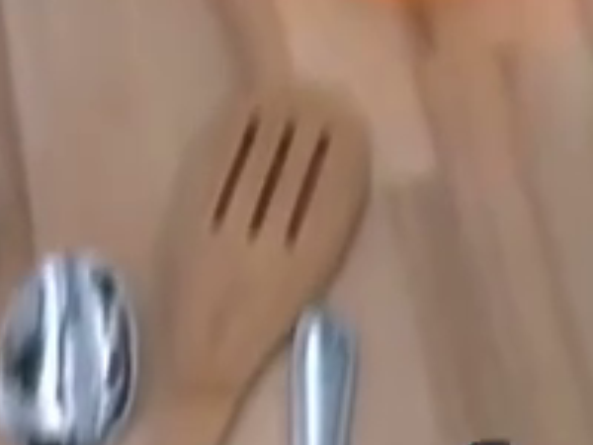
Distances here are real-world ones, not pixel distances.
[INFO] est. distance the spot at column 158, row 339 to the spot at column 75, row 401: 3.3 cm
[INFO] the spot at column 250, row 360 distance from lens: 30.4 cm
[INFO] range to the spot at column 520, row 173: 33.9 cm
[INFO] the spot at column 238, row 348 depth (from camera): 30.5 cm
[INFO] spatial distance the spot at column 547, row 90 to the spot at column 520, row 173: 3.8 cm
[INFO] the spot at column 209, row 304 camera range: 31.1 cm
